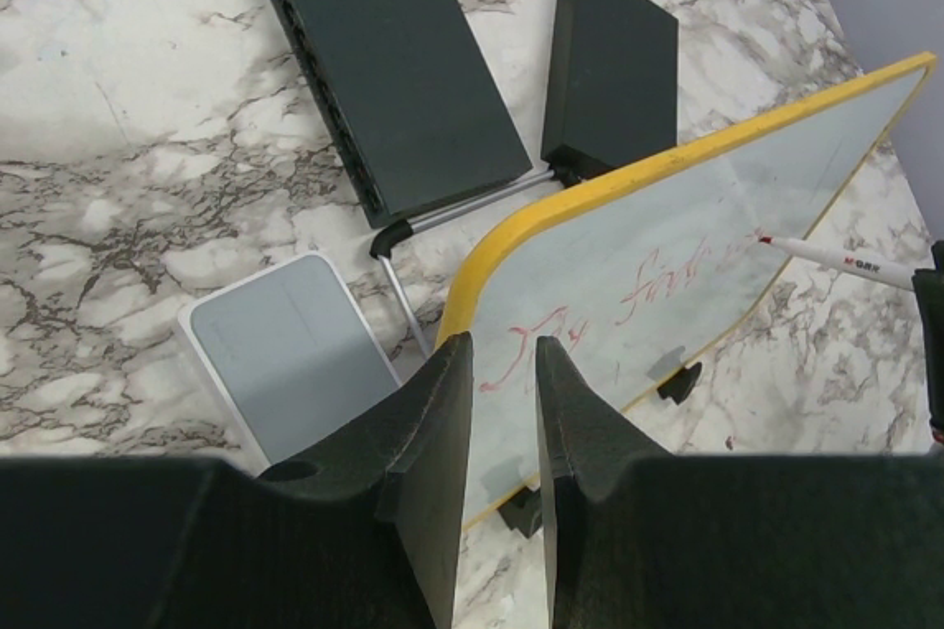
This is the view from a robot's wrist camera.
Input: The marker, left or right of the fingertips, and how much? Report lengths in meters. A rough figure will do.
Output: right: 0.15 m
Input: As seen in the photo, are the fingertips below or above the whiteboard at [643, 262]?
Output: below
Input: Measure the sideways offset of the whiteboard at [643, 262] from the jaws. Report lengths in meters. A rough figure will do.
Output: right: 0.04 m
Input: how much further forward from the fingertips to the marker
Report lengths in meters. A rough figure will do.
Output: ~0.09 m
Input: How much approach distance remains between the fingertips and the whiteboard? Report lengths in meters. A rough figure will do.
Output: ~0.06 m
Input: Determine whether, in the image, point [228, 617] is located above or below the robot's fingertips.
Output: below
